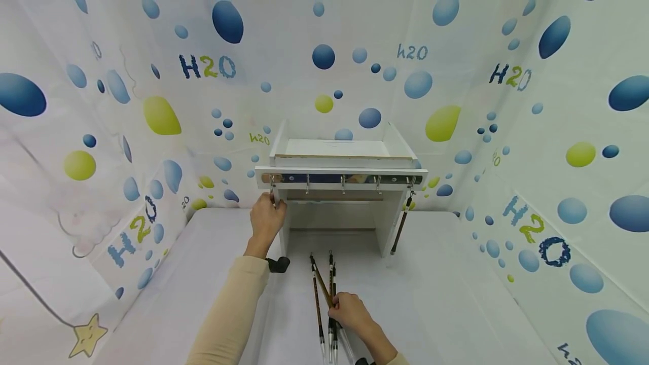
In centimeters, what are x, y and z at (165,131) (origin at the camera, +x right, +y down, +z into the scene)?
(-49.1, -16.5, 71.9)

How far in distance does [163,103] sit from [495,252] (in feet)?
3.555

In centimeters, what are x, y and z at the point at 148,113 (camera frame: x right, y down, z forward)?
(-50.9, -21.1, 67.3)

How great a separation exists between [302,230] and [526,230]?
0.638 metres

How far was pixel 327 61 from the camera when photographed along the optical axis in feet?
2.031

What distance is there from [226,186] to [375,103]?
1.950 ft

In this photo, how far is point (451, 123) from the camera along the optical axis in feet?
2.483

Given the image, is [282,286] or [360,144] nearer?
[282,286]

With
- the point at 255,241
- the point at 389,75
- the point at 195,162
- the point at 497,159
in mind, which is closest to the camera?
the point at 255,241

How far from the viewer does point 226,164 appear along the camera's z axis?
0.772 metres

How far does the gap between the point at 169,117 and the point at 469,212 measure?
1.025m

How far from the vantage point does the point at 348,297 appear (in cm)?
55.4

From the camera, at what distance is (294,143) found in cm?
73.6

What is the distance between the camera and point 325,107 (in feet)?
2.297

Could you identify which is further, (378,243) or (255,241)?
(378,243)

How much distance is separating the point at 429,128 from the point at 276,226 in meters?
0.564

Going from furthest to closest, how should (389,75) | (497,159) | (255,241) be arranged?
(497,159)
(389,75)
(255,241)

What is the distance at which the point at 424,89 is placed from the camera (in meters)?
0.675

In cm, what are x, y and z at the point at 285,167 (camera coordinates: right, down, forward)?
(-9.9, -3.5, 52.6)

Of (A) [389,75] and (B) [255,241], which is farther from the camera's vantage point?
(A) [389,75]

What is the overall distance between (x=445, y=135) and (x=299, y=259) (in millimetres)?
634

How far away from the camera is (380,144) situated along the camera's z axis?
2.504 feet

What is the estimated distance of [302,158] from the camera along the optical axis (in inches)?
20.43
